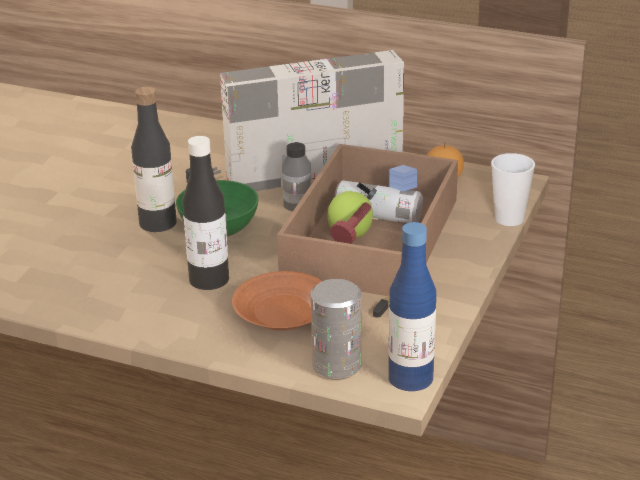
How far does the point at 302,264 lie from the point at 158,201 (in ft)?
0.891

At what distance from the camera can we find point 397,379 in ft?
5.555

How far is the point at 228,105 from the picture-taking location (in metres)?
2.060

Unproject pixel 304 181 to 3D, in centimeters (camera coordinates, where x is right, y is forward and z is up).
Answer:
(-2.5, 207.0, 9.3)

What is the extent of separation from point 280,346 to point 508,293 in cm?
85.2

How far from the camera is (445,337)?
1795mm

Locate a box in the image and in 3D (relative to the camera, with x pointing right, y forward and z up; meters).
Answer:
(309, 112), at (-0.017, 2.107, 0.207)

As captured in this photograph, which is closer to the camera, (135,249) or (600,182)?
(135,249)

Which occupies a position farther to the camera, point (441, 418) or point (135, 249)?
point (441, 418)

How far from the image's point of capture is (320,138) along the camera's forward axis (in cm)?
213.8

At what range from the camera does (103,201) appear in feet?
7.002

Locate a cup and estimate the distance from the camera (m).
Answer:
(511, 187), 2.001 m

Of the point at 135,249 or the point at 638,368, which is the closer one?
the point at 135,249

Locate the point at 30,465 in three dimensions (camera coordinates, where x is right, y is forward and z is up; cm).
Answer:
(-60.8, 272.3, -47.4)

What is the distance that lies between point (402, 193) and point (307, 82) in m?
0.239

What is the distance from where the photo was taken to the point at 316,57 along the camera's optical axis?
95.41 inches

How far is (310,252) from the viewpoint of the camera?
188.8 cm

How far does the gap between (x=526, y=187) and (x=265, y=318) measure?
475 mm

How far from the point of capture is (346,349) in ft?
5.547
